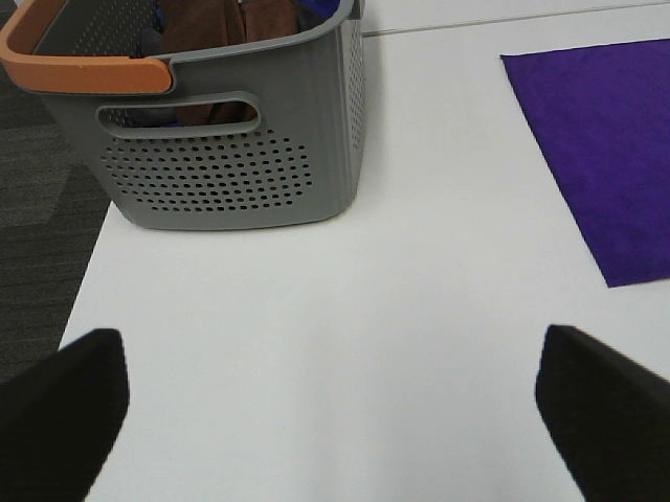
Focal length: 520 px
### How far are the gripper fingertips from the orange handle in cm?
Roughly 33.2 centimeters

